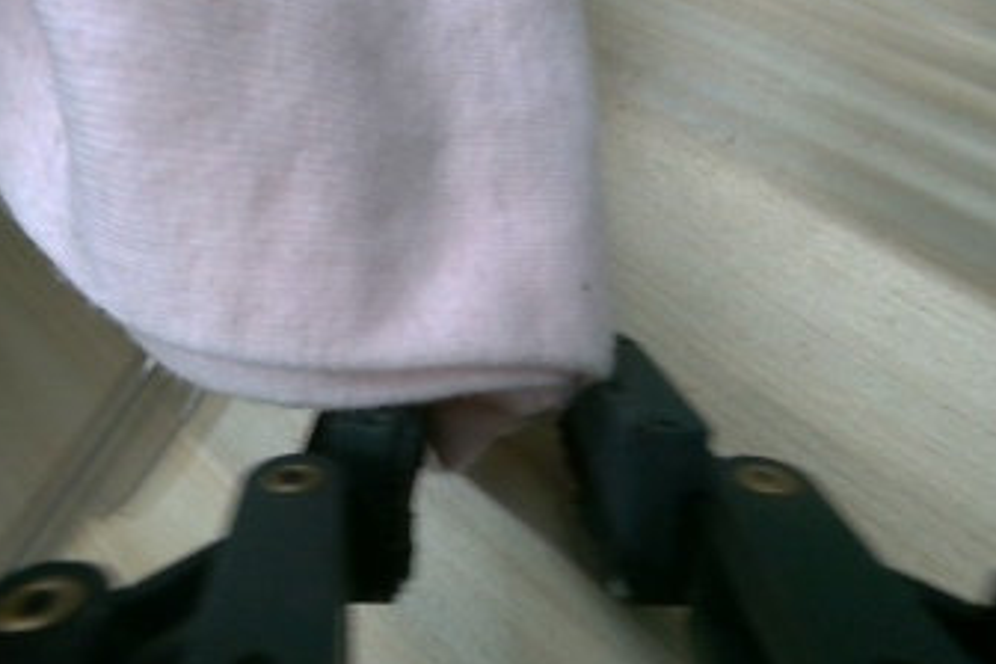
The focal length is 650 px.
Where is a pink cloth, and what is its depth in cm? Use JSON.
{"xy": [300, 173], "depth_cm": 6.6}
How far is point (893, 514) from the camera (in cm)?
9.7
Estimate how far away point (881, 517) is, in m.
0.097
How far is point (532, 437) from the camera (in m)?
0.115
